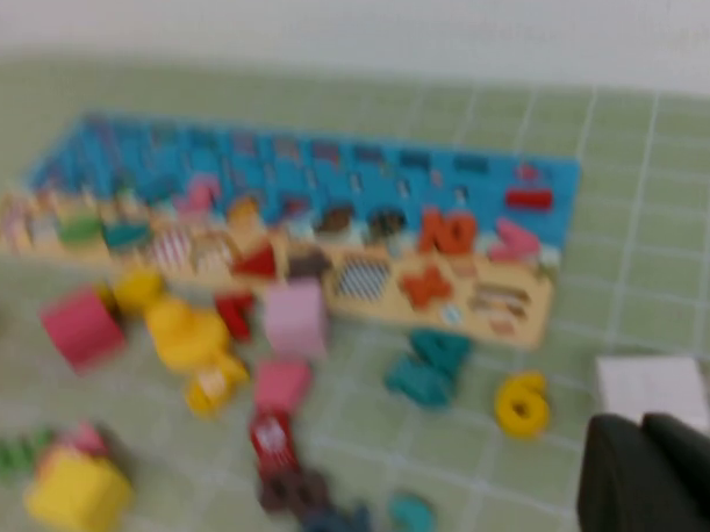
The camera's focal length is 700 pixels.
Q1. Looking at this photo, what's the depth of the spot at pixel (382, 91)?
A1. approx. 648 millimetres

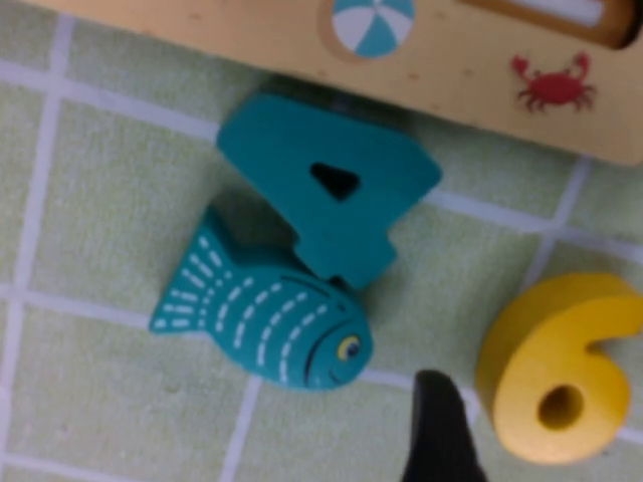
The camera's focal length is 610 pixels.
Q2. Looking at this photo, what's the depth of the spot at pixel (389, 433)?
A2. approx. 165 millimetres

